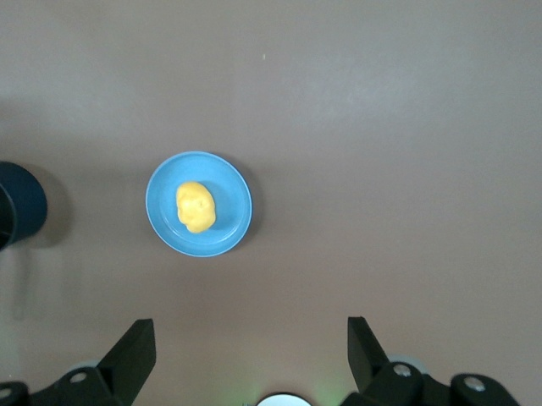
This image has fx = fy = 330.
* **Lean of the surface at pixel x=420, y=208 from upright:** 90°
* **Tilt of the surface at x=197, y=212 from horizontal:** 10°
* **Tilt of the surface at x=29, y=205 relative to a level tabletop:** 84°
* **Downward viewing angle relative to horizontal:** 76°
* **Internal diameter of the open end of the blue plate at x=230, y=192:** 0.18 m
